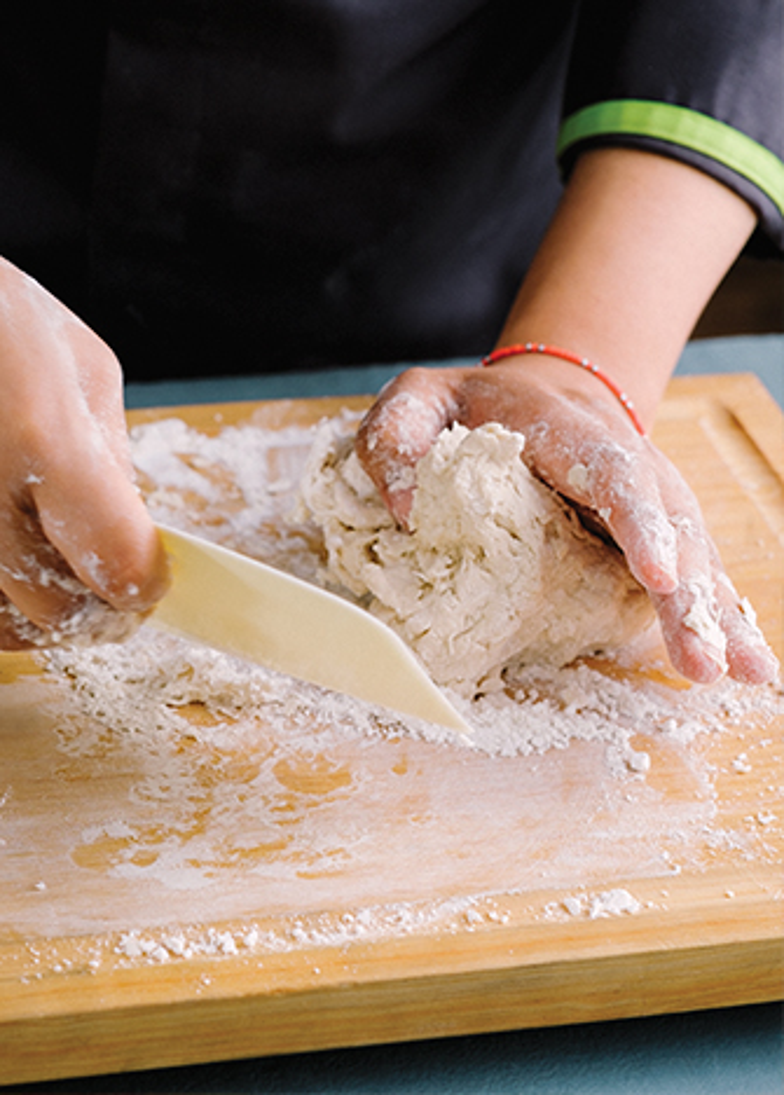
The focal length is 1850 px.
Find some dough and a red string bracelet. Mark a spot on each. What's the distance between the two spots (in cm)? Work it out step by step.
Dough: at (473, 558), depth ≈ 67.4 cm
Red string bracelet: at (574, 361), depth ≈ 74.1 cm
Offset across the image ≈ 8.9 cm
Depth offset = 74.1 − 67.4 = 6.7 cm
Straight-line distance = √(offset across the image² + depth offset²) = √(8.9² + 6.7²) = 11.1 cm
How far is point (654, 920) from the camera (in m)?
0.589
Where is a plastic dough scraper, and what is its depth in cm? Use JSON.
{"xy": [293, 630], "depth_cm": 59.6}
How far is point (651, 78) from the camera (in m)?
0.773
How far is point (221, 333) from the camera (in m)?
0.897
